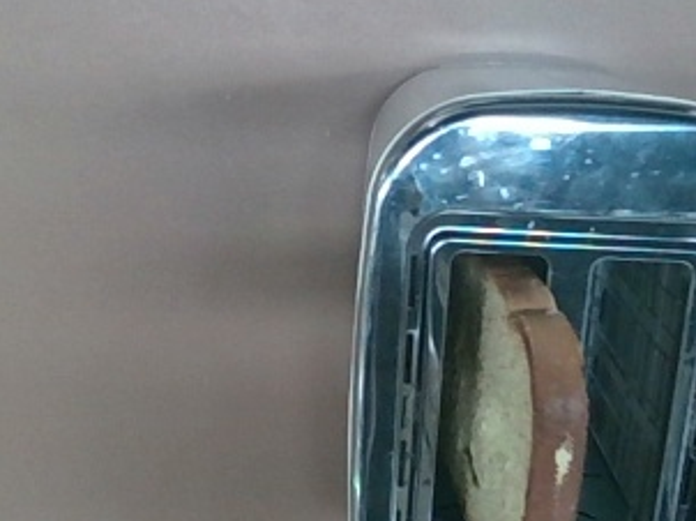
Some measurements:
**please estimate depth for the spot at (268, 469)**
56.2 centimeters, roughly.

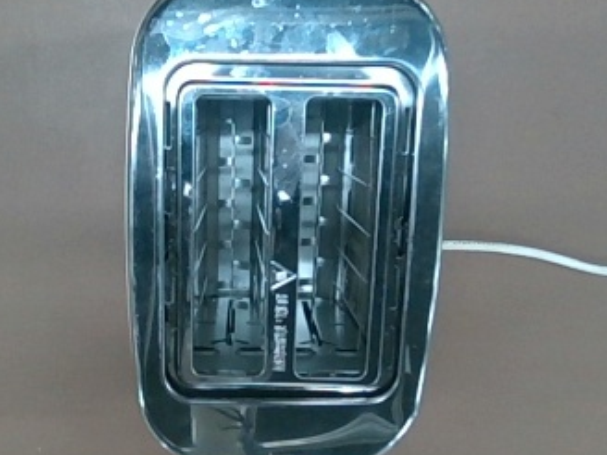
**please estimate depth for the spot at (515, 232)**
54.8 centimeters, roughly.

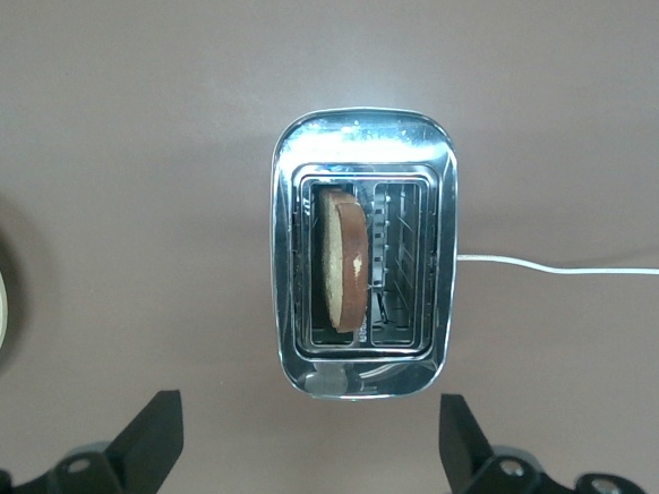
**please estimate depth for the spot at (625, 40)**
48.7 centimeters, roughly.

